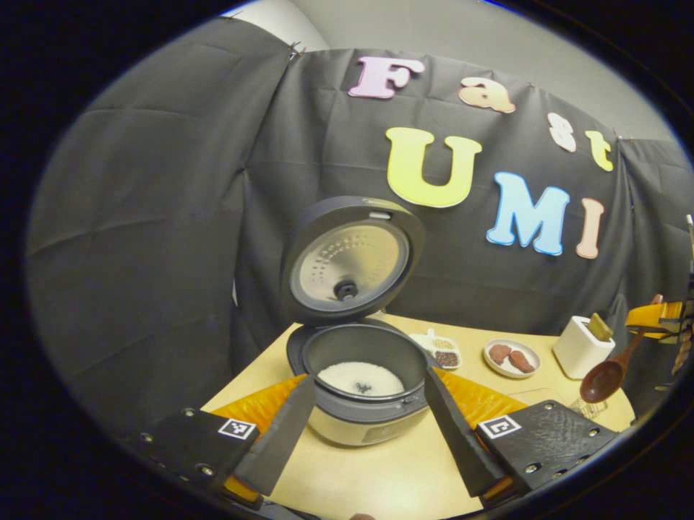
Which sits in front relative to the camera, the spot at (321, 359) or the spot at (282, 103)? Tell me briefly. Should be the spot at (321, 359).
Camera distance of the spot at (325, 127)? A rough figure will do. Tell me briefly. About 760 mm.
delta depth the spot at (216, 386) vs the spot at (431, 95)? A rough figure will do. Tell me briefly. by 101 mm
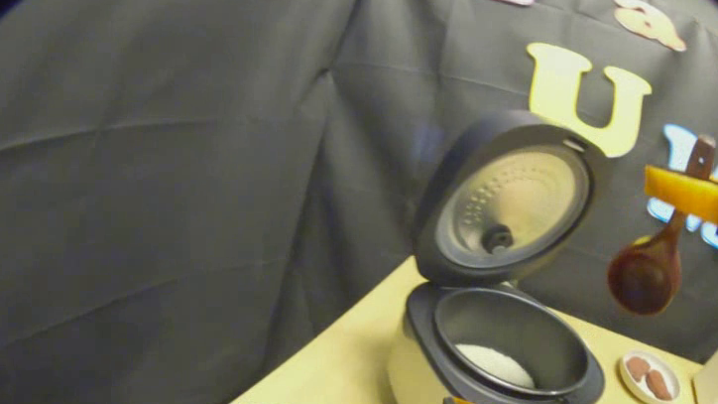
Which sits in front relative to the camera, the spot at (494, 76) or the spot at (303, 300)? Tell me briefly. Should be the spot at (494, 76).
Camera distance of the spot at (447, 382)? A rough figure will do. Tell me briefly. About 240 mm.
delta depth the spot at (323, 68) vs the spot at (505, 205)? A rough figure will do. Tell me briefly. by 497 mm
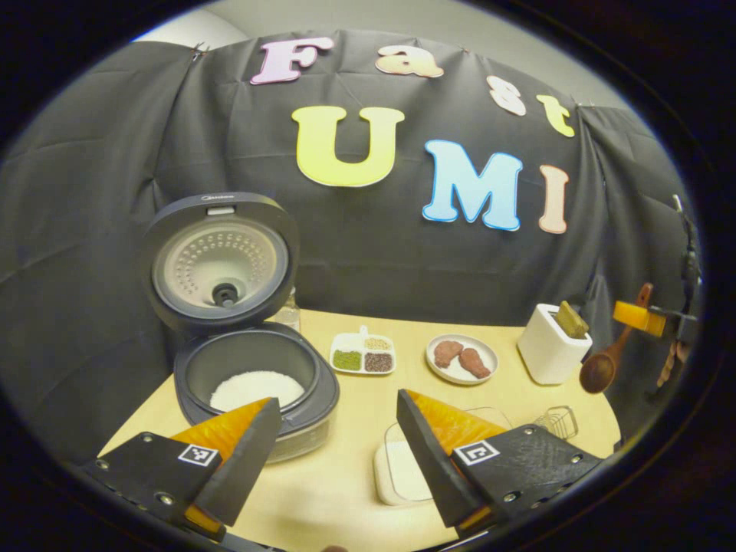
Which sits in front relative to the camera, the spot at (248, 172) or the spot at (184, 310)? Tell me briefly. Should be the spot at (184, 310).
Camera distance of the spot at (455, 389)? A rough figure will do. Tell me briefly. About 514 mm.
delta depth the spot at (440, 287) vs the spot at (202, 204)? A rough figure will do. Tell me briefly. by 601 mm
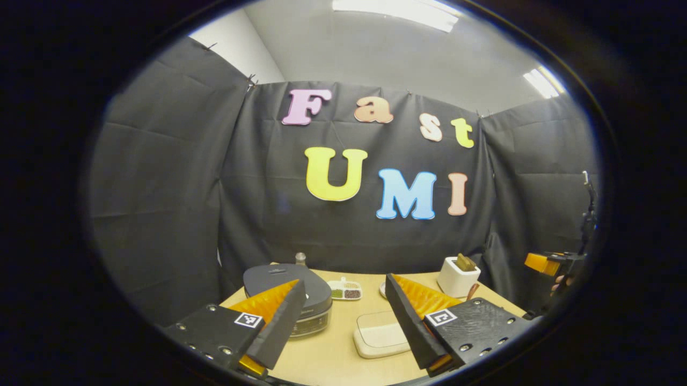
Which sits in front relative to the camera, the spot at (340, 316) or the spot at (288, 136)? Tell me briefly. Should be the spot at (340, 316).
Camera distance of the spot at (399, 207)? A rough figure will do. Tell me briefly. About 947 mm.
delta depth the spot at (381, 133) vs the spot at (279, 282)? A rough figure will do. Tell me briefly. by 507 mm
